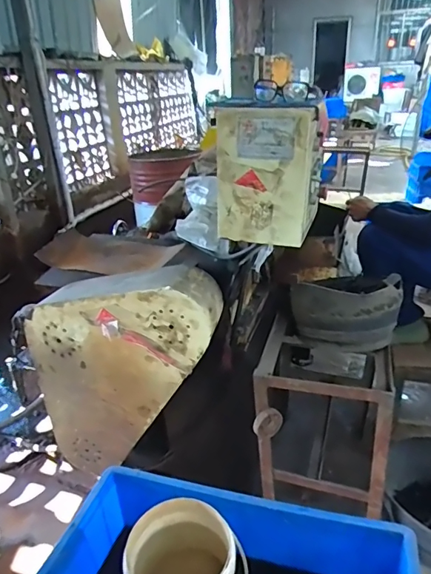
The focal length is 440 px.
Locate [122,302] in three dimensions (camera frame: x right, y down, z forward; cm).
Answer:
(-24.3, 4.0, 115.0)

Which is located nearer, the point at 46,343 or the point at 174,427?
the point at 46,343

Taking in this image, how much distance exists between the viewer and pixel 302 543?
0.676 metres

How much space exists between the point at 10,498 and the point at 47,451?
0.662ft

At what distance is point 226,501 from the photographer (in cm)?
69.8

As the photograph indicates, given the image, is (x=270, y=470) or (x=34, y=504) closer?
(x=270, y=470)

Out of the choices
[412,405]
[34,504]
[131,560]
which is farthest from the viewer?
[412,405]

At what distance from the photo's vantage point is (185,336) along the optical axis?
114.5cm

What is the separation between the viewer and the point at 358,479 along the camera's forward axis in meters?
1.702

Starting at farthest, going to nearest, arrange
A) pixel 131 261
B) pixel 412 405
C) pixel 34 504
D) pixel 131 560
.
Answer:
pixel 412 405 → pixel 34 504 → pixel 131 261 → pixel 131 560

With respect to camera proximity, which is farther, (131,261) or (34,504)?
(34,504)

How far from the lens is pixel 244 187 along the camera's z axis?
0.983 metres

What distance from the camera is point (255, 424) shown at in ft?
4.082

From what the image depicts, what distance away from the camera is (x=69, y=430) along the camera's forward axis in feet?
4.785

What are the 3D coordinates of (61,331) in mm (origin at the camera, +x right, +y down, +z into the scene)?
(-441, 127, 1264)

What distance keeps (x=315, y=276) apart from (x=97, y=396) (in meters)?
0.872

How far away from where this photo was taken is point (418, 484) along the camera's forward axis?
151.4cm

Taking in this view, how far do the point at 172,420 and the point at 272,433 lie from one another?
15.07 inches

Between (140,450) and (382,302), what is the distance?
0.931 metres

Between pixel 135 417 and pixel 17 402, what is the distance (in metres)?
1.000

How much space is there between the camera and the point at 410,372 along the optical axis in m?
1.522

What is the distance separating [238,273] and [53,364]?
0.624 m

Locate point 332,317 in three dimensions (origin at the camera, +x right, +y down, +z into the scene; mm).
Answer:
(341, 90, 1287)
